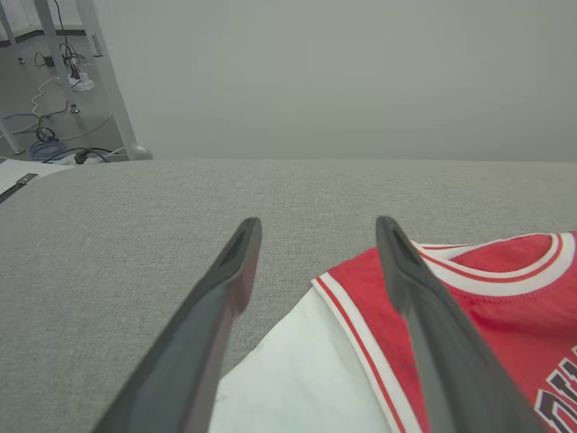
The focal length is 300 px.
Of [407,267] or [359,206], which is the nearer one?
[407,267]

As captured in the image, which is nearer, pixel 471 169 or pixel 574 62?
pixel 471 169

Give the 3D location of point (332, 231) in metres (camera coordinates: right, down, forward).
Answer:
(0.042, 0.015, 0.281)

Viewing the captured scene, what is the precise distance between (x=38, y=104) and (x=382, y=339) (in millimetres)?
1849

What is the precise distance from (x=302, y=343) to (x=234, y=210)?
0.152 m

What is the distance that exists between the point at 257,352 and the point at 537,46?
70.1cm

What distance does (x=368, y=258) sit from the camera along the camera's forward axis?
0.248 m

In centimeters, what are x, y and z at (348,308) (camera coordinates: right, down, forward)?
(4.4, 6.7, 21.5)

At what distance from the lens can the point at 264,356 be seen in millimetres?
197

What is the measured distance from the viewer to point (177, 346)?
0.212ft

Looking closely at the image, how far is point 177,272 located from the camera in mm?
247

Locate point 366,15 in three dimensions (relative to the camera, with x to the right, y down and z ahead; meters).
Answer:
(0.130, -0.339, 0.468)

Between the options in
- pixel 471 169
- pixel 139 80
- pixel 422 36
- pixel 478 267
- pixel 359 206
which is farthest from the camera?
pixel 139 80

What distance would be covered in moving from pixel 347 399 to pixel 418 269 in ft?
0.457

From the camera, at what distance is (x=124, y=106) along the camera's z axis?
1.903 ft

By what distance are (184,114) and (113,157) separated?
0.539m

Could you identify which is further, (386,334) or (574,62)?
(574,62)

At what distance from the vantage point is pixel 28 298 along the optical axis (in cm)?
23.4

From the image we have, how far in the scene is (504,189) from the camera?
346 mm

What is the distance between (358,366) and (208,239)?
165 millimetres

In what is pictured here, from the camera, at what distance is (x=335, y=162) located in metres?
0.391

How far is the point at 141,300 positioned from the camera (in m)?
0.229

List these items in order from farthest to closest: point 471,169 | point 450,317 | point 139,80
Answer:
point 139,80, point 471,169, point 450,317
